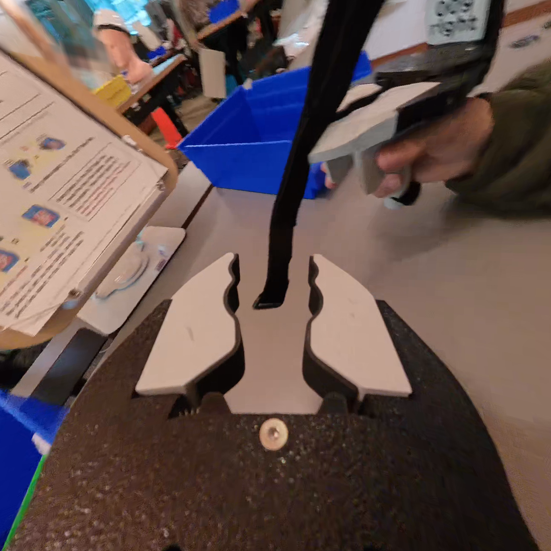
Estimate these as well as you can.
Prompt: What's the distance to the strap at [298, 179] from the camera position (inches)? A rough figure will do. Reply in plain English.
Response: Somewhere near 6 in.

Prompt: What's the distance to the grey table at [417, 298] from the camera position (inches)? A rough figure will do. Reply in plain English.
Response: Somewhere near 9 in.

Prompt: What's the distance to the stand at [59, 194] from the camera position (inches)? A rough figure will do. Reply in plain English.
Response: Somewhere near 12 in.

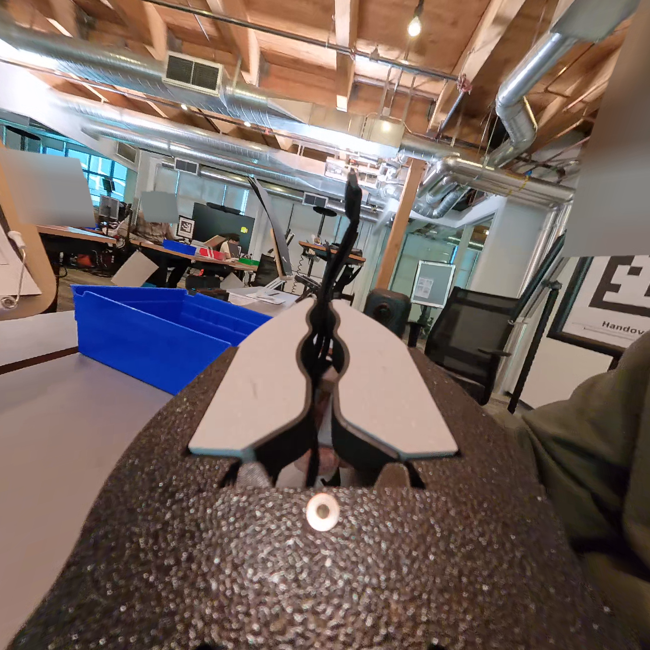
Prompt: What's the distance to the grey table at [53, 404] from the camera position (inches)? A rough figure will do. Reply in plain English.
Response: Somewhere near 12 in.

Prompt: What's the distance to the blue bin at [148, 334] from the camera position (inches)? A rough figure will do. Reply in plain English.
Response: Somewhere near 14 in.

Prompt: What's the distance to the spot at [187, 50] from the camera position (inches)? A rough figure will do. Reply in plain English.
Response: Somewhere near 148 in.

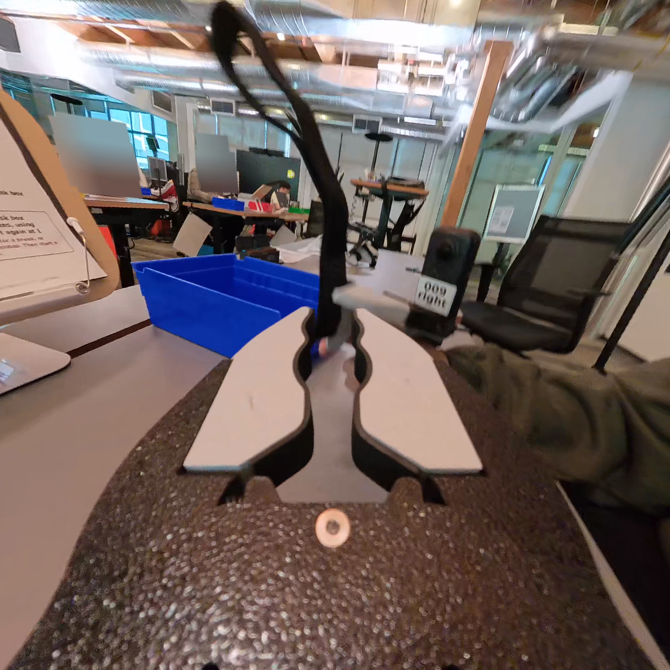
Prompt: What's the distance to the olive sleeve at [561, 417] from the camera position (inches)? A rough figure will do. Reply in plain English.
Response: Somewhere near 12 in.

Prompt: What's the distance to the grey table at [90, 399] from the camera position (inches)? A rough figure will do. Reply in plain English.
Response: Somewhere near 12 in.

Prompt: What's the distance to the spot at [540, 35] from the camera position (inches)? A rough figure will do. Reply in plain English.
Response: Somewhere near 95 in.

